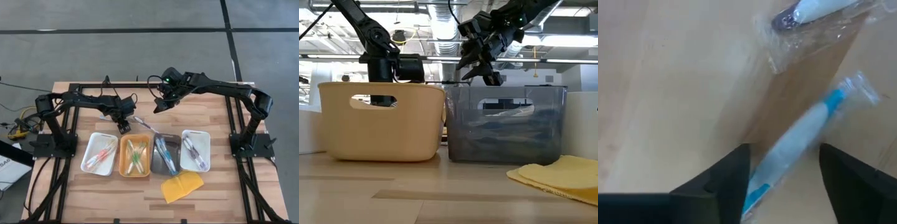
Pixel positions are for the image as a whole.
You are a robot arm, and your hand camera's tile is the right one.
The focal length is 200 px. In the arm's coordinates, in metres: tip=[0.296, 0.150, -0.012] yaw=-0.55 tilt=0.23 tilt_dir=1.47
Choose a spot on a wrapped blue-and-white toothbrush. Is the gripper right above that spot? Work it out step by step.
Wrapped blue-and-white toothbrush: pixel (797, 140)
Where the gripper would land: (788, 149)
Gap right in the image: about 0.004 m
Gap up in the image: about 0.006 m
Image right, in the arm's axes = (cos(yaw), sin(yaw)) = (cos(-0.55), sin(-0.55)) = (0.853, -0.523)
Image up, in the arm's axes = (-sin(yaw), cos(yaw)) = (0.523, 0.853)
Move = gap right * image right + gap up * image up = 0.004 * (0.853, -0.523) + 0.006 * (0.523, 0.853) = (0.007, 0.003) m
New position = tip + move = (0.296, 0.150) + (0.007, 0.003) = (0.303, 0.153) m
Distance to move = sqrt(0.007^2 + 0.003^2) = 0.008 m
Lined up (within 0.02 m)? 0.008 < 0.02, so yes
